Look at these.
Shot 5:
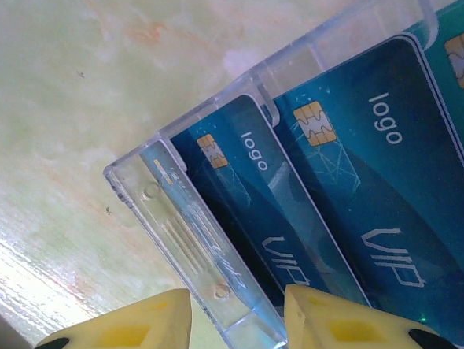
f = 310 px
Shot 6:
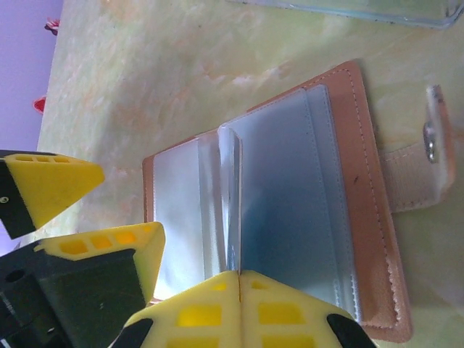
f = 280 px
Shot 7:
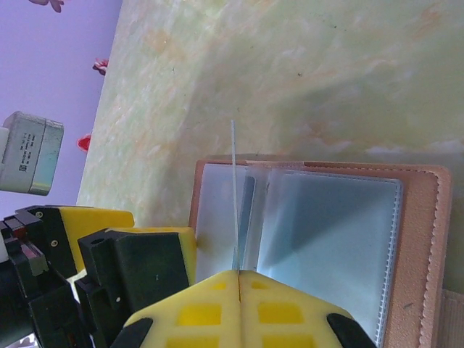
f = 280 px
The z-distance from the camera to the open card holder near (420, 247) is 3.9 inches.
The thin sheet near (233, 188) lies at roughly 6.7 inches from the camera.
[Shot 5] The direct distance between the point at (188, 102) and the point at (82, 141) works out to 1.9 inches.
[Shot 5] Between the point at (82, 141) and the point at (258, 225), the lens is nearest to the point at (258, 225).
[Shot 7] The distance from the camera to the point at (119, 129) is 16.1 inches.
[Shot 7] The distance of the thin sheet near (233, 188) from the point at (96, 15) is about 25.3 inches.
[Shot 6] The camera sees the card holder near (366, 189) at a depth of 4.2 inches.
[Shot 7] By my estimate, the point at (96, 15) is 24.1 inches from the camera.
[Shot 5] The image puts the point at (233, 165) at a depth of 3.6 inches.
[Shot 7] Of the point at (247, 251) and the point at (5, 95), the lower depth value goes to the point at (247, 251).
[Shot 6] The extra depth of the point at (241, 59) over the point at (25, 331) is 2.4 inches.
